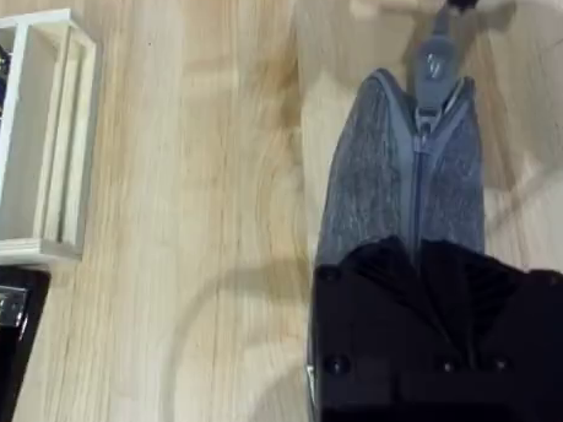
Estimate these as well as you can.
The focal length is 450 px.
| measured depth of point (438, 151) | 216 mm |
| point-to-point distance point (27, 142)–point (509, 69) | 342 mm |
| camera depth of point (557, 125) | 282 mm |
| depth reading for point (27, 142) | 330 mm |
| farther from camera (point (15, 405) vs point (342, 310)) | point (15, 405) |
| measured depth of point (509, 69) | 298 mm |
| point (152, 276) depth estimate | 313 mm |
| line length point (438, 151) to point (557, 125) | 124 mm |
